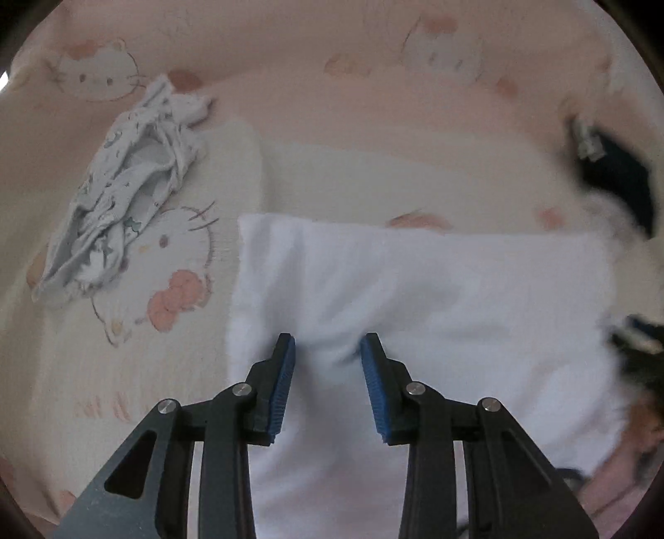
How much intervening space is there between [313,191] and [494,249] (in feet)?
0.512

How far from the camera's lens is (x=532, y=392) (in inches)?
5.19

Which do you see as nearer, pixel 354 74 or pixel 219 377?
pixel 219 377

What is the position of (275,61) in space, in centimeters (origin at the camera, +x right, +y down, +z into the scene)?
(-9.0, -36.2, 30.6)

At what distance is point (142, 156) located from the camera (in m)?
0.194

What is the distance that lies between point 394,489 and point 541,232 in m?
0.270

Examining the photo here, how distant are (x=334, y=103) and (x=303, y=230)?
224 mm

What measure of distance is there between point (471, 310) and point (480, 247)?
0.054 meters

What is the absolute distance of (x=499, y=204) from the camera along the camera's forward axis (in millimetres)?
208

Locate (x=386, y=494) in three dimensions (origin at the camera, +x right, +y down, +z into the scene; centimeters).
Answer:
(3.6, 13.4, 11.3)

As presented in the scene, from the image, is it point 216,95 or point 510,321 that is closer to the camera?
point 510,321

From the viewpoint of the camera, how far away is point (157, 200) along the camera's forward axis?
191 millimetres

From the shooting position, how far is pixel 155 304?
6.33 inches

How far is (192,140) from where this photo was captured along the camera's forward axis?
0.207 m

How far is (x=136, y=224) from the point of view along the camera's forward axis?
18.1cm

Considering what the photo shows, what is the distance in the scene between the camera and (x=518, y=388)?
134mm

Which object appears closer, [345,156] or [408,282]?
[408,282]

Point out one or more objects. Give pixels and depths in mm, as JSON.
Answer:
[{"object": "pink cartoon-print blanket", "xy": [332, 137], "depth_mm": 234}, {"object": "crumpled grey print garment", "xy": [125, 183], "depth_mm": 184}, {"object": "white shirt", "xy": [436, 299], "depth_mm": 149}]
